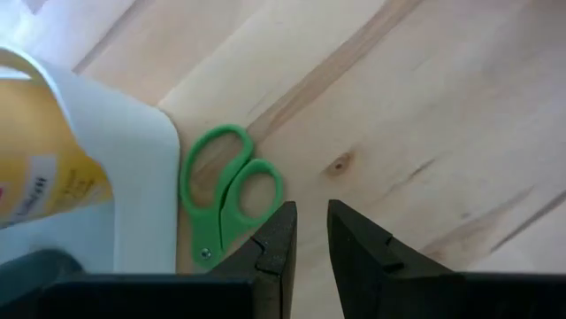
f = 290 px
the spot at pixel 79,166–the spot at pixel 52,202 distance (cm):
1.3
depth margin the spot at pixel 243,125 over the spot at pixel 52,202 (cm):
7.1
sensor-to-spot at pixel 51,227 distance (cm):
16.7
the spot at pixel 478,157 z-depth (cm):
14.5
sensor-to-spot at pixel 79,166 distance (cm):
9.1
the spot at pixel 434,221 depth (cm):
15.0
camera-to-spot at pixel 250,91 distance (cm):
15.6
